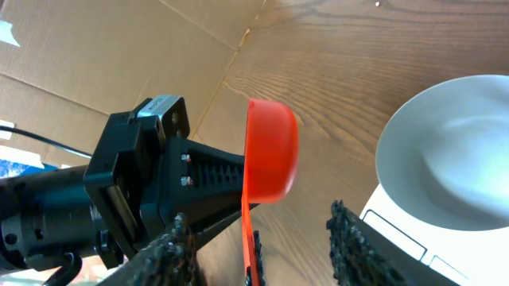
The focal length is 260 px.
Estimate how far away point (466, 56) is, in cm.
28.4
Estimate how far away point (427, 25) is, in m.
0.337
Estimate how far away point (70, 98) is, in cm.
74.9
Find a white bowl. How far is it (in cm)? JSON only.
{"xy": [442, 150], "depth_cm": 23.3}
